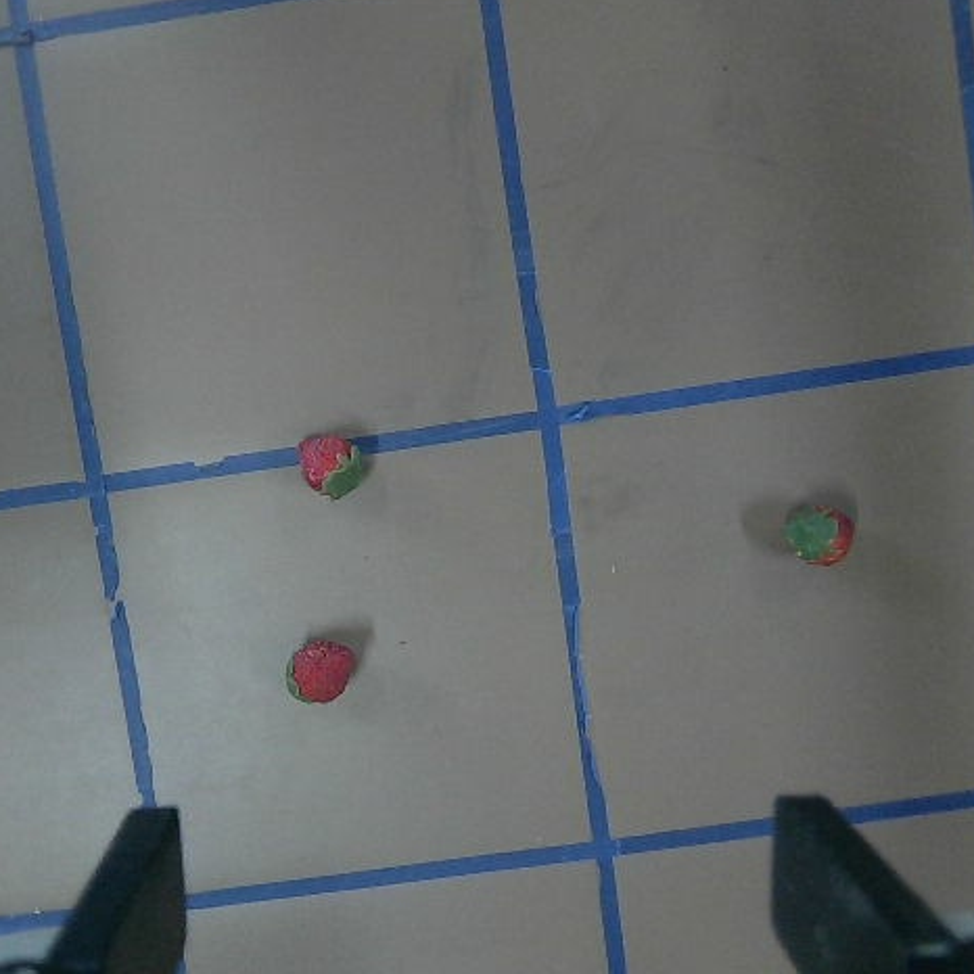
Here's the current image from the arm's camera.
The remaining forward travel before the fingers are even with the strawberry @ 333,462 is 334 mm.
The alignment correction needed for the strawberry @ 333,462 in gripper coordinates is 48 mm to the left and 29 mm up.
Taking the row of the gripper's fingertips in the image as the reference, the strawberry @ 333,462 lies above it.
